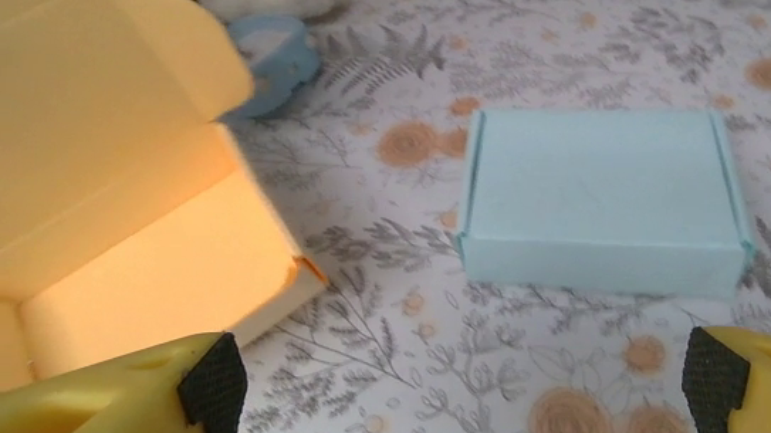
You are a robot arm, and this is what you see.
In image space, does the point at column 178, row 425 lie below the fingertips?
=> Yes
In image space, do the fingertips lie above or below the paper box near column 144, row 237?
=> Below
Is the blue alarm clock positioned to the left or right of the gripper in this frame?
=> Left
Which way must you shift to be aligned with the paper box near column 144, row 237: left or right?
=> Left
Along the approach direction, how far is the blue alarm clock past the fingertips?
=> 14.9 inches
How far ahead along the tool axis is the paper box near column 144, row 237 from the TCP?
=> 8.2 inches
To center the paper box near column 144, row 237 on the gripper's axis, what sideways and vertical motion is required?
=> 7.4 inches to the left, 4.7 inches down
